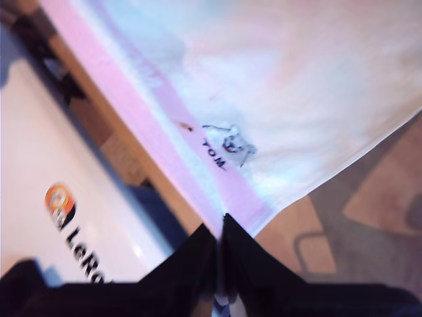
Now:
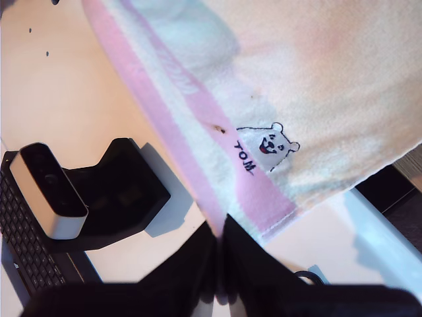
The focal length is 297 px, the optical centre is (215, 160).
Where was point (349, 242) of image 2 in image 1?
out of view
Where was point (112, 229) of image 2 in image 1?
out of view
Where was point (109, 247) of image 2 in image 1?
out of view
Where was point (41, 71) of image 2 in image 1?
out of view
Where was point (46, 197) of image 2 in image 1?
out of view
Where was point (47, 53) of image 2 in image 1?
out of view
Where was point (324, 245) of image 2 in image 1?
out of view
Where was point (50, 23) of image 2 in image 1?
out of view
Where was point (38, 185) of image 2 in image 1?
out of view
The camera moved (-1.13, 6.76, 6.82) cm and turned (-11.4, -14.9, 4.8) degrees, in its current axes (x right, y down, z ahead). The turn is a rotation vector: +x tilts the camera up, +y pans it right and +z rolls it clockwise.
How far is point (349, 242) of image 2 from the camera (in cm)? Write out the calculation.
Same point in image 1: out of view, so can't triangulate
Depth ≈ 21.0 cm
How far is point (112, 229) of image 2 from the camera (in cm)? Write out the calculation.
Same point in image 1: out of view, so can't triangulate
Depth ≈ 27.3 cm
